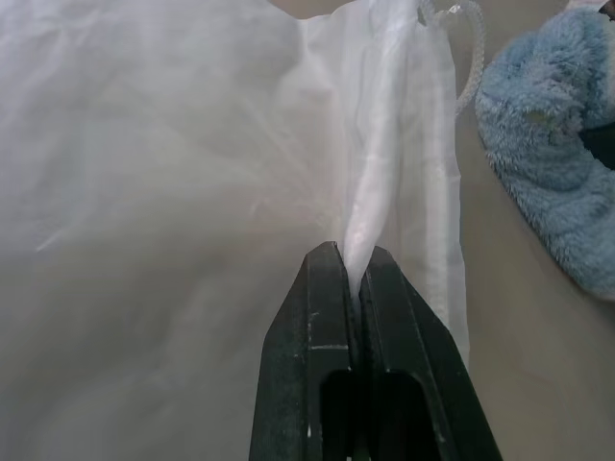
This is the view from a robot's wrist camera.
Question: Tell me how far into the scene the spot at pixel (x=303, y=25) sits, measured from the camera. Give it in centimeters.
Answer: 14.2 centimeters.

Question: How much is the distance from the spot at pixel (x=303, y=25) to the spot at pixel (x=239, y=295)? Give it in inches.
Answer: 4.2 inches.

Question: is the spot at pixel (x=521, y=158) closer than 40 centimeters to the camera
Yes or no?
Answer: Yes.

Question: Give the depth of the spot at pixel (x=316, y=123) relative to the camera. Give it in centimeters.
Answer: 12.3 centimeters.

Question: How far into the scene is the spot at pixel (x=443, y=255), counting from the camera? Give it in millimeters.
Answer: 102 millimeters.

